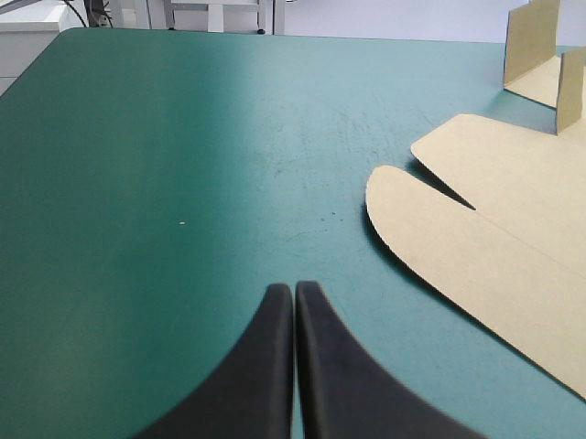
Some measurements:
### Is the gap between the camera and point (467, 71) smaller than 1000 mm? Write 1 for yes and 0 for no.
1

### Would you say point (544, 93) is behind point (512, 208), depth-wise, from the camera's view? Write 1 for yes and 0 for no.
1

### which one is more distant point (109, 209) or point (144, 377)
point (109, 209)

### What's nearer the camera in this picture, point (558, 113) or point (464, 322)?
point (464, 322)

